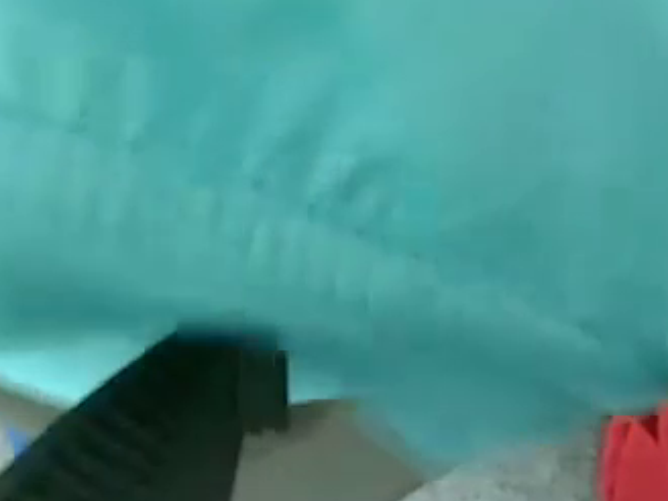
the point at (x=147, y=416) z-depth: 4.1 in
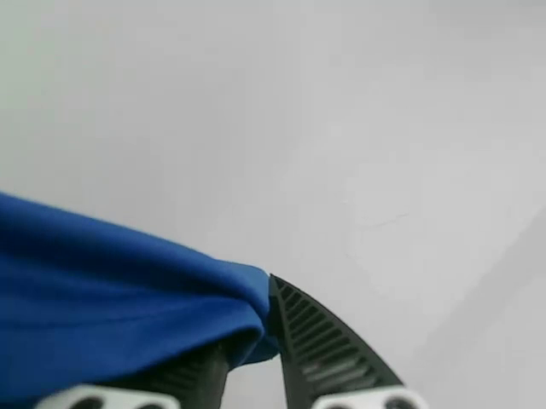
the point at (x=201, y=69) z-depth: 20.1 in
